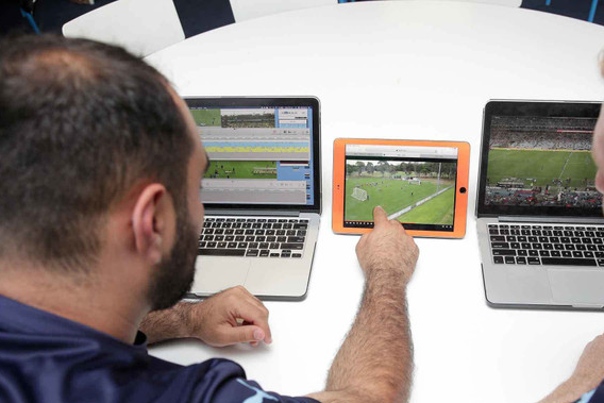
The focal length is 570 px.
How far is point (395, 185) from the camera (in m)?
1.360
